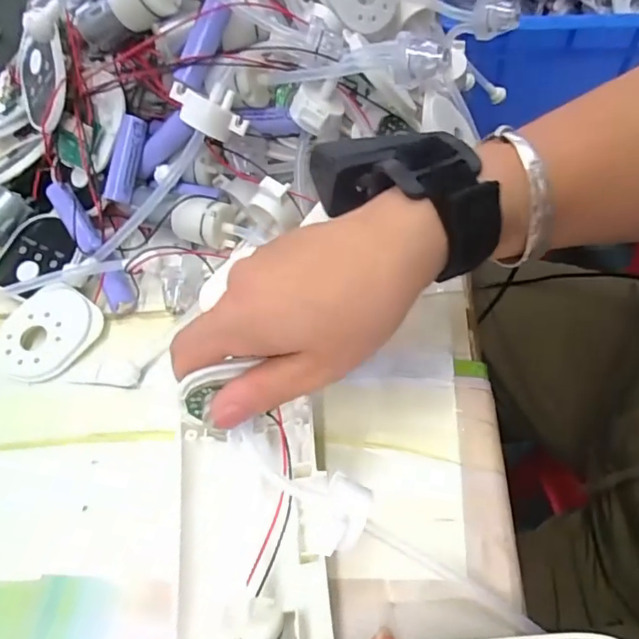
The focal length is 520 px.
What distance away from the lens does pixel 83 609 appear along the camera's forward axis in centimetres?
23.7

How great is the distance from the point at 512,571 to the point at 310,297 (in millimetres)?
154

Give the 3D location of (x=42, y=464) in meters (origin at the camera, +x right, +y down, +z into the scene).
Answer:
(-0.139, 0.074, 0.275)

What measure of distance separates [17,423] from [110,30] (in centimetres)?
22.1

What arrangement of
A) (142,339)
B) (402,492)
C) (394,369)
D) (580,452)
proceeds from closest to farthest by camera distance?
1. (402,492)
2. (394,369)
3. (142,339)
4. (580,452)

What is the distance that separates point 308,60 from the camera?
11.10 inches

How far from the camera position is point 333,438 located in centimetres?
26.2

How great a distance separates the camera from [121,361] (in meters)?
0.303

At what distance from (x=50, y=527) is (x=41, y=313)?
11.9cm

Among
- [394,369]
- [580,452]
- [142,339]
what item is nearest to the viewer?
[394,369]

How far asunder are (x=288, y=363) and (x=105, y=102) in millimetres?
215

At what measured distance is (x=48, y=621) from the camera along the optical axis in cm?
23.7

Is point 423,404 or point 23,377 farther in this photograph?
point 23,377

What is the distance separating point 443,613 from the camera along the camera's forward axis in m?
0.213

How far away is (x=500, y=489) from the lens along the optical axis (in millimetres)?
243

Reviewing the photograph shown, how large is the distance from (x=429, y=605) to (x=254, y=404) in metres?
0.114

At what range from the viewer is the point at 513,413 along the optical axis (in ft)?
1.707

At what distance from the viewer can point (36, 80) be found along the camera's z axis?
32.7 centimetres

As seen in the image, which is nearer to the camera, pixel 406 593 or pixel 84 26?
pixel 406 593

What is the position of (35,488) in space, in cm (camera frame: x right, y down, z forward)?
(-14.0, 8.5, 27.0)

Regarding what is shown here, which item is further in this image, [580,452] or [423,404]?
[580,452]

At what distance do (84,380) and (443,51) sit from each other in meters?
0.251

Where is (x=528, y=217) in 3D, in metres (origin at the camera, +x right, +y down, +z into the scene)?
(0.088, -0.042, 0.213)
